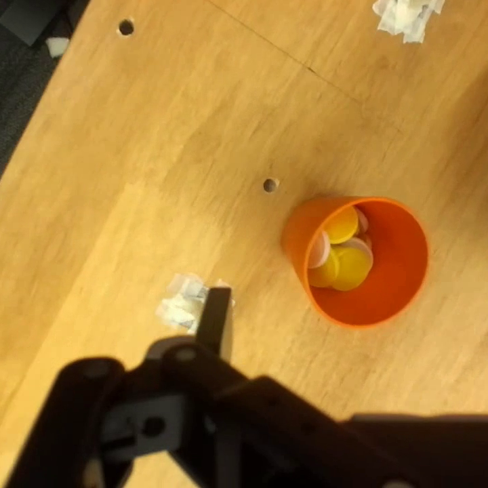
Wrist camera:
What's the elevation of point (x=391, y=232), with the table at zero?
approx. 54 mm
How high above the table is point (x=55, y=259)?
approx. 0 mm
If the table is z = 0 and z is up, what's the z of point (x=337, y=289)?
approx. 45 mm
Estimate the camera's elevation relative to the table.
approx. 337 mm
